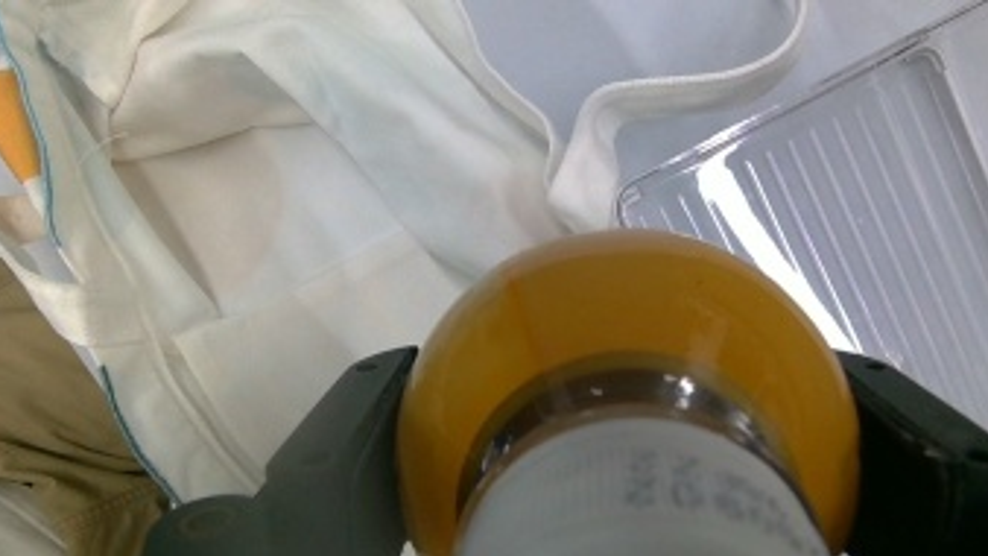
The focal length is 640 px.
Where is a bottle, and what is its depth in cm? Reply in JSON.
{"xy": [627, 434], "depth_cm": 6.4}
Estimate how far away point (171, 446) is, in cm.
25.4
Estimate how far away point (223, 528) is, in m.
0.066
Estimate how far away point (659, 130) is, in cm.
28.6
